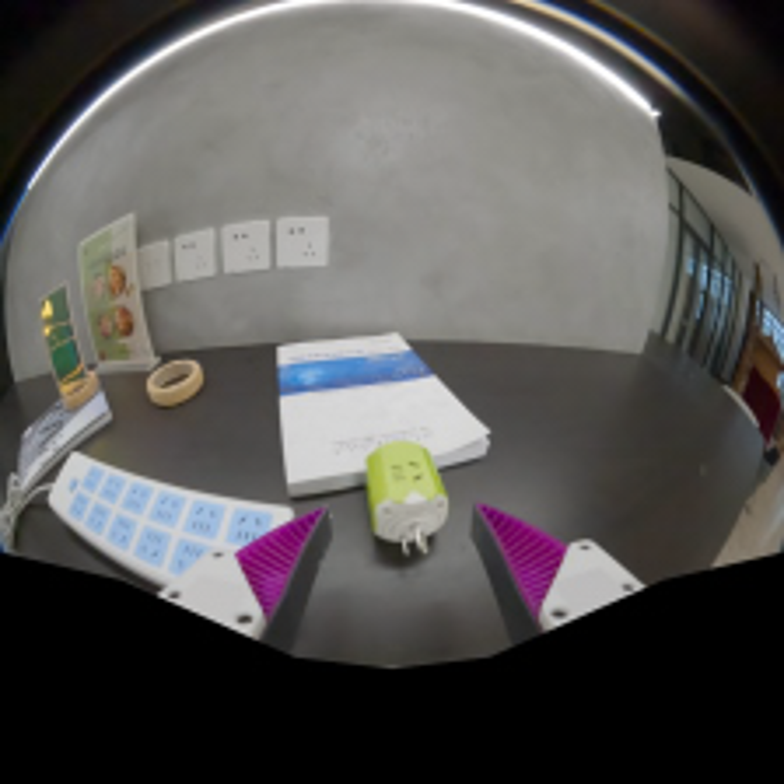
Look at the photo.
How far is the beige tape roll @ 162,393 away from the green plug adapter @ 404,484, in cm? 37.8 centimeters
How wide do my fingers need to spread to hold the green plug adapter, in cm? 5.2 centimeters
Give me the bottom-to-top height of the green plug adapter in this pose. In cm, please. 5.6 centimeters
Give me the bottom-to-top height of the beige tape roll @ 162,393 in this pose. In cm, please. 2.5 centimeters
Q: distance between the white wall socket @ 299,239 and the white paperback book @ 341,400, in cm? 29.6 centimeters
